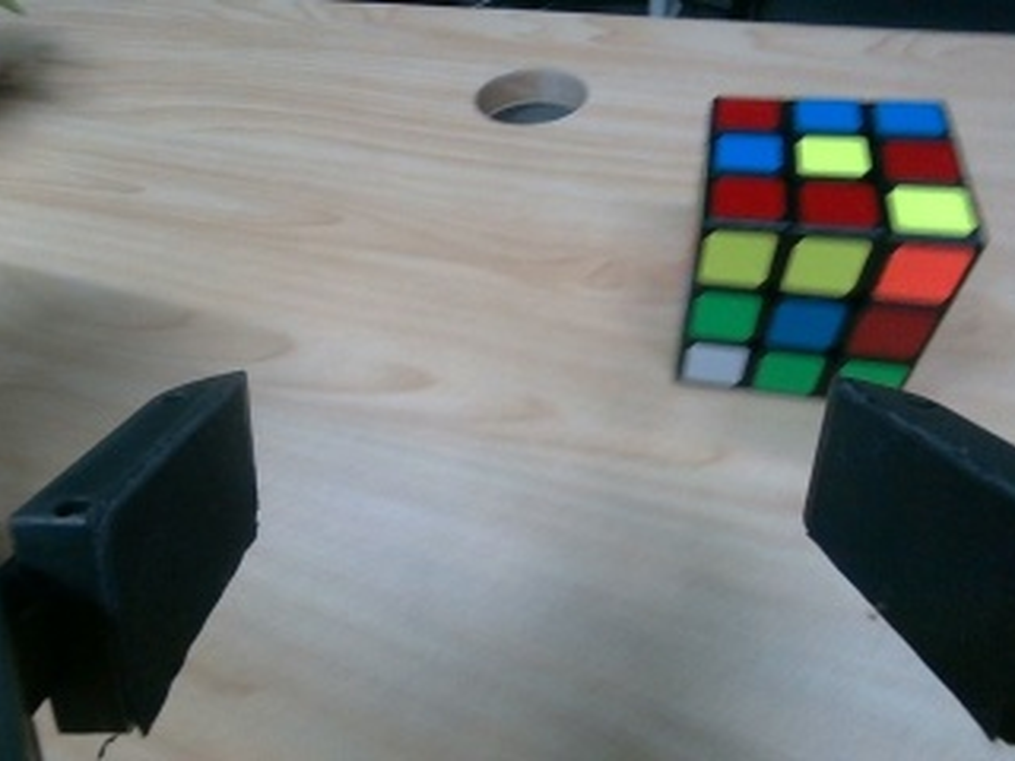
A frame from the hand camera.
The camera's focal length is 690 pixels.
**open gripper how much for the cube at pixel (842, 233)? Answer in a sentence.**
The cube at pixel (842, 233) measures 5.7 cm across.

**How far away from the viewer does the cube at pixel (842, 233) sit? Answer in a sentence.**
The distance between the camera and the cube at pixel (842, 233) comes out to 14.9 cm.

